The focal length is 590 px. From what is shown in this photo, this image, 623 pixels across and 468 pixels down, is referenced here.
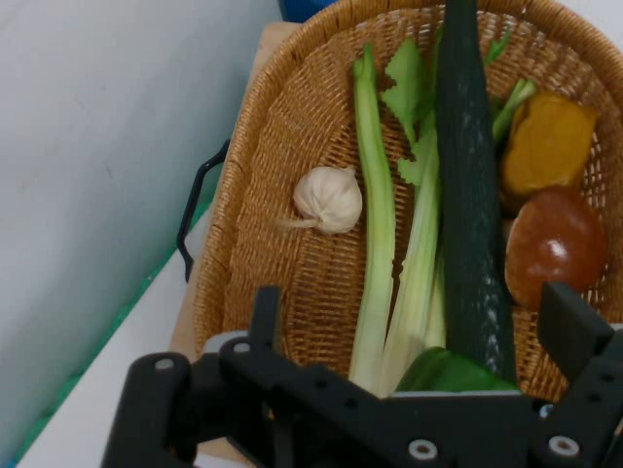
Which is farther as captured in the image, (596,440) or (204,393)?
(204,393)

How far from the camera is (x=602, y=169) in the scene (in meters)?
0.403

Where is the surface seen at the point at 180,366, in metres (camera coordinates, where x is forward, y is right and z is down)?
(0.129, -0.029, 0.029)

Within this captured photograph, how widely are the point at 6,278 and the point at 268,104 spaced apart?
28.2cm

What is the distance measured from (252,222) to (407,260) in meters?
0.112

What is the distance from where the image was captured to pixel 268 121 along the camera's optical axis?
0.428 meters

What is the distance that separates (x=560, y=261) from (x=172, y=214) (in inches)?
18.75

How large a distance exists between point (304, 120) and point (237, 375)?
35.4 centimetres

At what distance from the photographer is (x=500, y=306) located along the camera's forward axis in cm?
35.9

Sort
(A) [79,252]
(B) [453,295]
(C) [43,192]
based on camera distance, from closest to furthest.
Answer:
(B) [453,295] < (C) [43,192] < (A) [79,252]

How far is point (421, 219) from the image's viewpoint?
0.402 metres

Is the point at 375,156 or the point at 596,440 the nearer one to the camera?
the point at 596,440

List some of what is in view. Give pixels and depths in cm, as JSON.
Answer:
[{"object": "garlic bulb", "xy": [329, 197], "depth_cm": 40.1}, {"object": "long cucumber", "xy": [473, 205], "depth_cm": 37.3}]

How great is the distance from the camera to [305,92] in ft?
1.488

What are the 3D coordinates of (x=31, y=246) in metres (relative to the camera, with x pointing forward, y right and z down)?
(0.523, -0.247, 0.011)

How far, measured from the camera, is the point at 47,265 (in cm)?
55.0

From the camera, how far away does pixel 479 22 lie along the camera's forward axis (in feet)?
1.442

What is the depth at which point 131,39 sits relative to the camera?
0.532m
